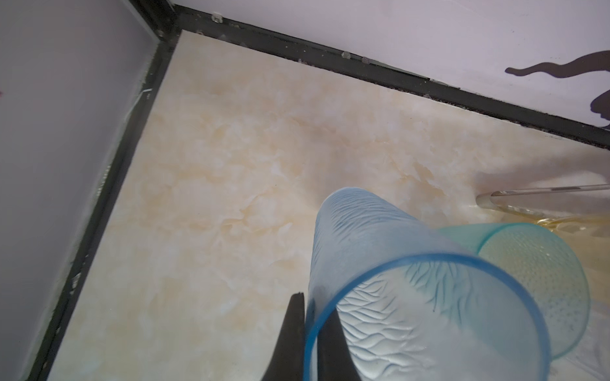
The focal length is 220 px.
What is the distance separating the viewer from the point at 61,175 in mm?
255

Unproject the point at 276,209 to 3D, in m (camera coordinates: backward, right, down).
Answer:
(-0.256, -0.033, 0.020)

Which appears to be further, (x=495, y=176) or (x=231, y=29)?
(x=231, y=29)

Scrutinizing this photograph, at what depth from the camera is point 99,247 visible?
24.7 centimetres

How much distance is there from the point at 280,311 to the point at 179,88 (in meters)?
0.275

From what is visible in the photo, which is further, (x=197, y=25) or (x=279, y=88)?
(x=197, y=25)

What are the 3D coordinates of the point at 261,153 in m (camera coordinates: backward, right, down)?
(-0.263, -0.052, -0.042)

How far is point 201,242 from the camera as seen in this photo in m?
0.250

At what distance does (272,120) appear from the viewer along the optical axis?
268mm

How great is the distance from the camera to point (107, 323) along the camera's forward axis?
0.239 meters

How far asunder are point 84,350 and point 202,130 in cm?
24.8

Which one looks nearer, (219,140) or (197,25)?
(219,140)

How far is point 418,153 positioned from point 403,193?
0.169ft

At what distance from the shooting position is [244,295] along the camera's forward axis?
0.245 meters

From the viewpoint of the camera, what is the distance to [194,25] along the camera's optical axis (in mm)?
294

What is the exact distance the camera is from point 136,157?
259 millimetres

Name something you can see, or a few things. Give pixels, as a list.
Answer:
- blue glass [398,283]
- teal glass [534,277]

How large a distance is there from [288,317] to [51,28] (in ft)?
1.088
